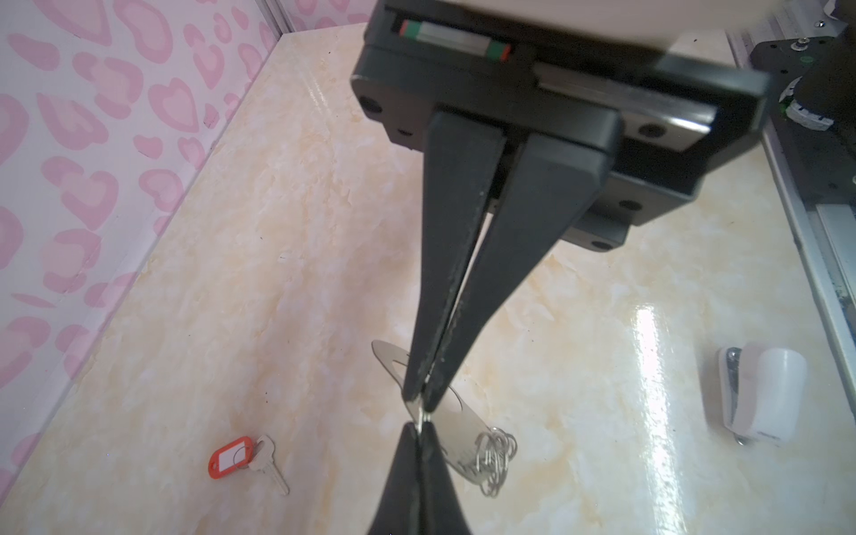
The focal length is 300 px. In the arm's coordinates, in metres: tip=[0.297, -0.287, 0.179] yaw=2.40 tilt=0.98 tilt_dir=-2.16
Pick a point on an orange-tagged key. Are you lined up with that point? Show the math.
Orange-tagged key: at (231, 457)
Spot straight below the gripper: (462, 439)
Error right in the image ≈ -0.209 m
Error up in the image ≈ -0.011 m
Image right, in the arm's axes = (cos(yaw), sin(yaw)) = (cos(2.40), sin(2.40)) = (-0.737, 0.675)
Image up, in the arm's axes = (-sin(yaw), cos(yaw)) = (-0.675, -0.737)
Move = error right · image right + error up · image up = -0.209 · (-0.737, 0.675) + (-0.011) · (-0.675, -0.737) = (0.161, -0.133) m
Goal = tip + move = (0.297, -0.287) + (0.161, -0.133) = (0.458, -0.420) m
Length of the move = √(0.161² + (-0.133)²) = 0.209 m
Lined up (within 0.02 m)? 0.209 ≥ 0.02, so no
